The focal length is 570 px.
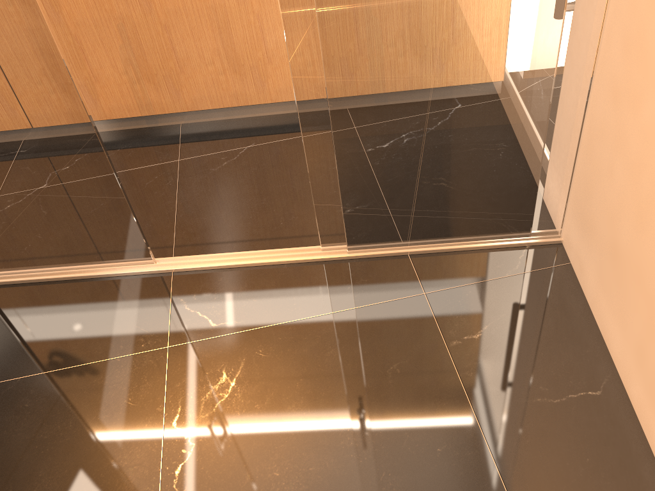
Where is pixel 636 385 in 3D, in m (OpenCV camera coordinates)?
(0.93, 0.42, 1.71)

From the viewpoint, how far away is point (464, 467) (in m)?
1.67

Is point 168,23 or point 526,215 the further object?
point 168,23

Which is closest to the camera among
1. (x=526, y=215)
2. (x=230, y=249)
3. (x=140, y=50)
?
(x=526, y=215)

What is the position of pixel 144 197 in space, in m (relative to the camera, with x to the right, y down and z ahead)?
(-0.94, -0.25, 2.92)

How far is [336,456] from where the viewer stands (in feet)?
5.71

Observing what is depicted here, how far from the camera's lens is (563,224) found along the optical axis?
2270mm

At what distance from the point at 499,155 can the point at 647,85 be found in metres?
0.60

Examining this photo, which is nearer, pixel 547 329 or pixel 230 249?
pixel 547 329

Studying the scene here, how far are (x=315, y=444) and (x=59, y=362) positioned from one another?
106cm

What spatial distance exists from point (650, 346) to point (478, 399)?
20.7 inches

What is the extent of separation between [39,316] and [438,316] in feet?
5.34

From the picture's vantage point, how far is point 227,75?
3.18 m

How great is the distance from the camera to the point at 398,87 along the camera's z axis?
1.88 meters

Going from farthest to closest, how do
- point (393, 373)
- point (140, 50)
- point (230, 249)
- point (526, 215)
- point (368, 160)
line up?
1. point (140, 50)
2. point (230, 249)
3. point (526, 215)
4. point (368, 160)
5. point (393, 373)

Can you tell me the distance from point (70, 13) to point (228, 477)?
2.52 m

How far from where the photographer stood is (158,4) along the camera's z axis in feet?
9.61

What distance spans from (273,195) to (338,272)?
0.66m

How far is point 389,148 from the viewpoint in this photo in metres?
2.03

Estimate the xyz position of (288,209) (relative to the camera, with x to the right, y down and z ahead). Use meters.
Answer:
(-0.19, -0.17, 2.69)

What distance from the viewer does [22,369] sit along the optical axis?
215 centimetres

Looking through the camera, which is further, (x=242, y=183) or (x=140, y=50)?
(x=140, y=50)

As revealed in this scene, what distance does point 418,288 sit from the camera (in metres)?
2.22
